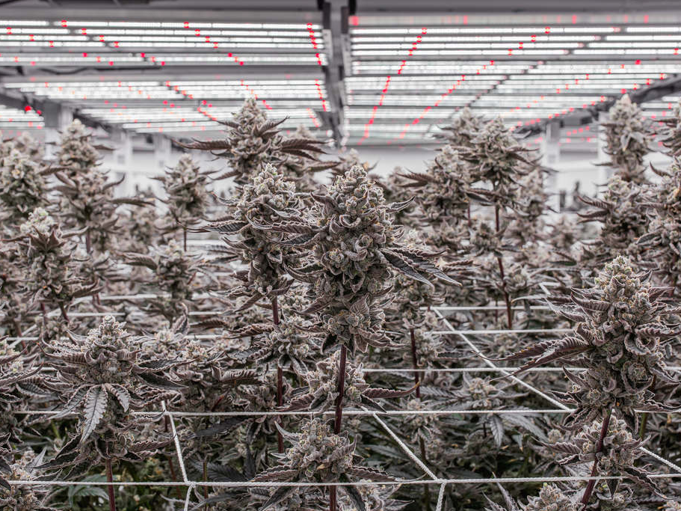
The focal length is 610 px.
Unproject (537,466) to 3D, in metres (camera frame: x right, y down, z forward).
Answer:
(0.74, 0.80, 2.32)

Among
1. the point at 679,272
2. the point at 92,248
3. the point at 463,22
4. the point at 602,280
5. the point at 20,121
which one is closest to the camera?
the point at 602,280

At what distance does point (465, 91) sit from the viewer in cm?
905

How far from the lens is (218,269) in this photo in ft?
10.9

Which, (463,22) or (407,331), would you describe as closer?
(407,331)

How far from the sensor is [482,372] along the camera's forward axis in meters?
2.54

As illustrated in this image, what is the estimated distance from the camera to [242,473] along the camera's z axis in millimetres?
1985

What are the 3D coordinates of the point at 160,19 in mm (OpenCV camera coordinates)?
(-1682, -2197, 5734)

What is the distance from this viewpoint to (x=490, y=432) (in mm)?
2355

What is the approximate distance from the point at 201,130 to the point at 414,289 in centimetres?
1213

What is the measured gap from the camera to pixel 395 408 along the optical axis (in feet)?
7.11

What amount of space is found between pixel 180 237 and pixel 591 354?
9.23ft

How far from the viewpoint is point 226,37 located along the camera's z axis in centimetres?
629

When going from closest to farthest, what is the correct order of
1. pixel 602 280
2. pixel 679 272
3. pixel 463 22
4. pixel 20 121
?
pixel 602 280 < pixel 679 272 < pixel 463 22 < pixel 20 121

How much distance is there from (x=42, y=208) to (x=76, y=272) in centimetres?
30

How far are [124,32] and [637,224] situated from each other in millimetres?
5257

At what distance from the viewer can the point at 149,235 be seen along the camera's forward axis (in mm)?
4001

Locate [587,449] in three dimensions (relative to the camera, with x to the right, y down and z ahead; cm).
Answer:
(64, 50, 159)

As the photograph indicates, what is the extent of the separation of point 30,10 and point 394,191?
15.2 feet

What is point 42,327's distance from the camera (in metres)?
2.30

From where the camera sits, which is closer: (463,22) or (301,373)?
(301,373)

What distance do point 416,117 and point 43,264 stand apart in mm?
9812
